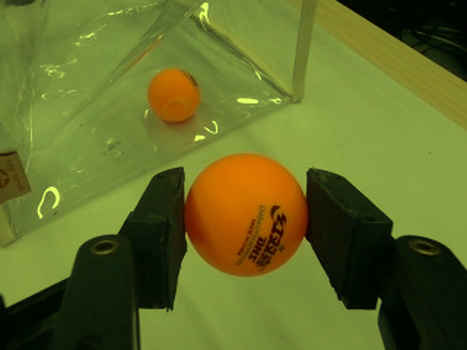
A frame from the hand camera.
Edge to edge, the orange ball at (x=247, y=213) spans 0.034 metres.
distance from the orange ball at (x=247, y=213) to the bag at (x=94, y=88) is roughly 0.242 metres
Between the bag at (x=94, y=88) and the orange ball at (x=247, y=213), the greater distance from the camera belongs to the bag.
